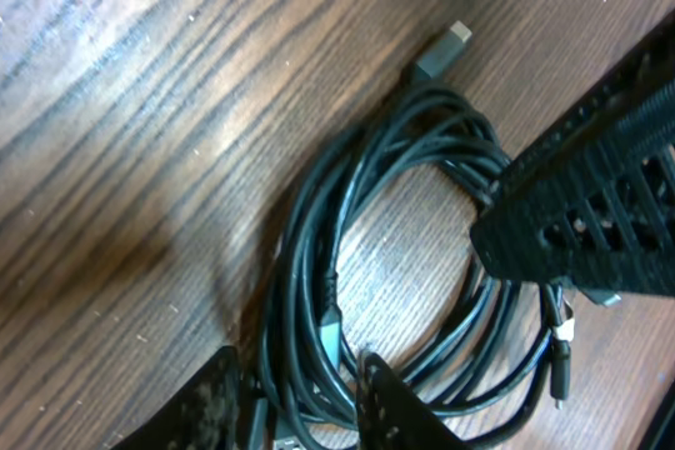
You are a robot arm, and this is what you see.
Pushing the grey plug in a straight line until it touches the coil: which way does the grey plug travel in the camera's view, right or left?
Answer: left
If the image is read out row by row starting from the top, is the coil reached after the grey plug?
Answer: yes
If a visual-servo error is the grey plug's pixel position minus the coil's, does the x part of that error point left or right?
Answer: right
If the photo were flipped upside down, which of the coil or the grey plug would end up nearer the top edge?
Answer: the coil
